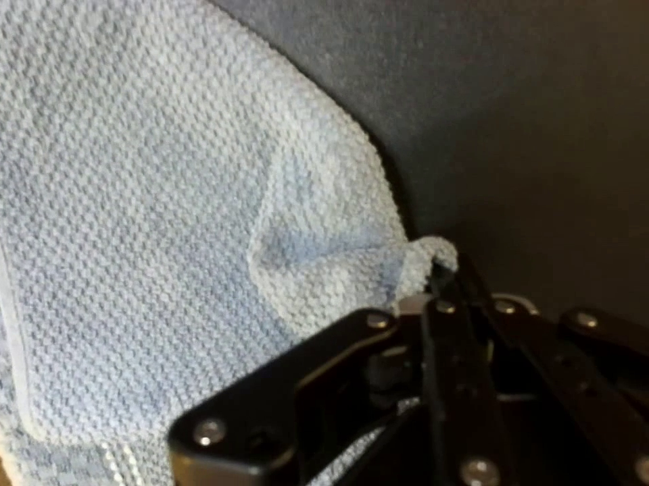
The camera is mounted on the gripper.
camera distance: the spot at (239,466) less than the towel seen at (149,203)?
Yes.
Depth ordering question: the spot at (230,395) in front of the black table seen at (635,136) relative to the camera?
Yes.
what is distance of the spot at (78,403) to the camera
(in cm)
19.8 cm.
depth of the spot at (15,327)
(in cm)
19.6 cm.
